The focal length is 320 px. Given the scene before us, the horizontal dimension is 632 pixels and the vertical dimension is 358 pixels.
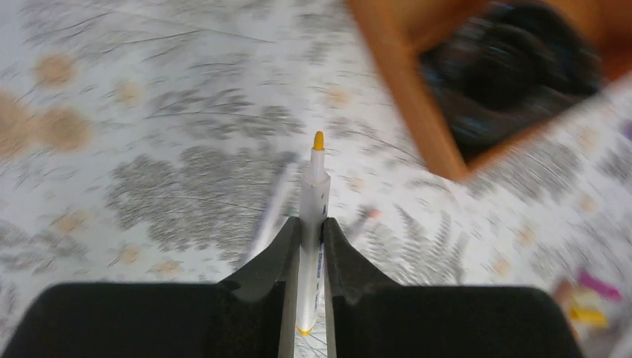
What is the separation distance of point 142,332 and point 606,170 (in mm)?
365

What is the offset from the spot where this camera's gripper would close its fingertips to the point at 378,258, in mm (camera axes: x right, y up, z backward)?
(54, -44, -117)

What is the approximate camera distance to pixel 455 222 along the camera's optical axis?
268mm

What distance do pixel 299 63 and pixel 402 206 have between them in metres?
0.135

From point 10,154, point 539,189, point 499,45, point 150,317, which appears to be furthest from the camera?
point 539,189

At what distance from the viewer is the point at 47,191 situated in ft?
0.730

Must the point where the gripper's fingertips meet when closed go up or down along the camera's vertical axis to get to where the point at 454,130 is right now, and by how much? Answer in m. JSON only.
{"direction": "up", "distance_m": 0.051}

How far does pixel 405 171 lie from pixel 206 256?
0.553 ft

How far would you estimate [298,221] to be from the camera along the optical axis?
133mm

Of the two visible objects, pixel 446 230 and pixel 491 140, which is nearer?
pixel 491 140

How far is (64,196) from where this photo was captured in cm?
22.5

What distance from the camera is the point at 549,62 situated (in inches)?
7.56

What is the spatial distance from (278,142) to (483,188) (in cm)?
17.2

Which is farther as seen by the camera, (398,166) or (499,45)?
(398,166)

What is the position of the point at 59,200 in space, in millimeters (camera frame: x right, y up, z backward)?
(-183, -13, -225)

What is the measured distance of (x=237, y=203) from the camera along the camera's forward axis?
0.791ft

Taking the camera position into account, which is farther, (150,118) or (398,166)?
(398,166)

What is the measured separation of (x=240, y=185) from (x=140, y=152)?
0.239 feet

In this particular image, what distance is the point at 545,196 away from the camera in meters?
0.274

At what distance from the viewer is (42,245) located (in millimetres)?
230

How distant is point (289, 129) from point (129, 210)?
131 millimetres

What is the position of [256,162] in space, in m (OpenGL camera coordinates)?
(-0.045, 0.014, -0.237)

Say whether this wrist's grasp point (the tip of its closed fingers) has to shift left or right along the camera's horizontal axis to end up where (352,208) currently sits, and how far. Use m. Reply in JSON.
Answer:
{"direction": "right", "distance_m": 0.031}

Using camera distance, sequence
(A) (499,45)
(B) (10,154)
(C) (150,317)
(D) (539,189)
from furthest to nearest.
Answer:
1. (D) (539,189)
2. (B) (10,154)
3. (A) (499,45)
4. (C) (150,317)

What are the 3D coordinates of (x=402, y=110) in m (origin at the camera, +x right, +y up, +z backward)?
(0.062, 0.051, -0.232)

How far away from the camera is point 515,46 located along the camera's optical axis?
19.2cm

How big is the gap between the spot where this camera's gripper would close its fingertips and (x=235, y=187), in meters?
0.108
